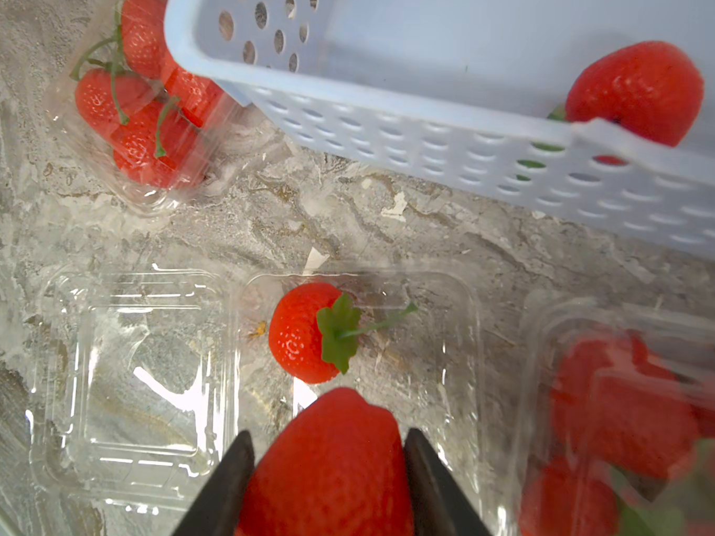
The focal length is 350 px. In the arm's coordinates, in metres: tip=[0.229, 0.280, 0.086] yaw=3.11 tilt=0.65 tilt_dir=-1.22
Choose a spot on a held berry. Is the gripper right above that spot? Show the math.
Held berry: at (327, 478)
Going straight down, the gripper lands at: (334, 451)
Offset right in the picture ≈ 0.004 m
Offset up in the picture ≈ 0.003 m
Picture right, in the arm's axes = (cos(yaw), sin(yaw)) = (cos(3.11), sin(3.11)) = (-1.000, 0.032)
Picture up, in the arm's axes = (-sin(yaw), cos(yaw)) = (-0.032, -1.000)
Move = offset right × picture right + offset up × picture up = 0.004 × (-1.000, 0.032) + 0.003 × (-0.032, -1.000) = (-0.004, -0.003) m
New position = tip + move = (0.229, 0.280) + (-0.004, -0.003) = (0.225, 0.277) m
Length of the move = √((-0.004)² + (-0.003)²) = 0.005 m
Lined up (within 0.02 m)? 0.005 < 0.02, so yes
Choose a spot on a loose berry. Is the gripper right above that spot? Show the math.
Loose berry: at (311, 331)
Going straight down, the gripper lands at: (334, 451)
Offset right in the picture ≈ -0.023 m
Offset up in the picture ≈ 0.025 m
Picture right, in the arm's axes = (cos(yaw), sin(yaw)) = (cos(3.11), sin(3.11)) = (-1.000, 0.032)
Picture up, in the arm's axes = (-sin(yaw), cos(yaw)) = (-0.032, -1.000)
Move = offset right × picture right + offset up × picture up = -0.023 × (-1.000, 0.032) + 0.025 × (-0.032, -1.000) = (0.022, -0.026) m
New position = tip + move = (0.229, 0.280) + (0.022, -0.026) = (0.251, 0.254) m
Length of the move = √(0.022² + (-0.026)²) = 0.034 m
Lined up (within 0.02 m)? 0.034 ≥ 0.02, so no
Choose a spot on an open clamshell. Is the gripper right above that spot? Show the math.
Open clamshell: at (128, 386)
Going straight down, the gripper lands at: (334, 451)
Offset right in the picture ≈ -0.145 m
Offset up in the picture ≈ -0.010 m (as if seen from straight overhead; perspective puts the point's pixel above the landing spot)
Picture right, in the arm's axes = (cos(yaw), sin(yaw)) = (cos(3.11), sin(3.11)) = (-1.000, 0.032)
Picture up, in the arm's axes = (-sin(yaw), cos(yaw)) = (-0.032, -1.000)
Move = offset right × picture right + offset up × picture up = -0.145 × (-1.000, 0.032) + (-0.010) × (-0.032, -1.000) = (0.145, 0.005) m
New position = tip + move = (0.229, 0.280) + (0.145, 0.005) = (0.374, 0.285) m
Length of the move = √(0.145² + 0.005²) = 0.145 m
Lined up (within 0.02 m)? 0.145 ≥ 0.02, so no
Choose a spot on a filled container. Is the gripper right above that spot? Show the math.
Filled container: at (149, 103)
Going straight down, the gripper lands at: (334, 451)
Offset right in the picture ≈ -0.107 m
Offset up in the picture ≈ 0.127 m
Picture right, in the arm's axes = (cos(yaw), sin(yaw)) = (cos(3.11), sin(3.11)) = (-1.000, 0.032)
Picture up, in the arm's axes = (-sin(yaw), cos(yaw)) = (-0.032, -1.000)
Move = offset right × picture right + offset up × picture up = -0.107 × (-1.000, 0.032) + 0.127 × (-0.032, -1.000) = (0.103, -0.130) m
New position = tip + move = (0.229, 0.280) + (0.103, -0.130) = (0.332, 0.150) m
Length of the move = √(0.103² + (-0.130)²) = 0.166 m
Lined up (within 0.02 m)? 0.166 ≥ 0.02, so no
